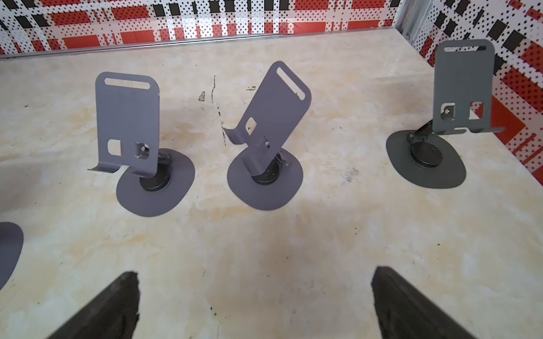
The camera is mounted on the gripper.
### For this image, determine the depth of the spot at (x=489, y=69). Use cm. Leave out the unit.
23.9

### The spot at (x=101, y=54) vs the spot at (x=211, y=336): is the first one farther from the camera? (Y/N)
Y

### Straight-line distance, the spot at (x=107, y=129) to the spot at (x=489, y=69) in cm? Leave out the unit.
36.1

### I wonder if the spot at (x=107, y=129) is further away from the camera than the spot at (x=424, y=187). (Y/N)
N

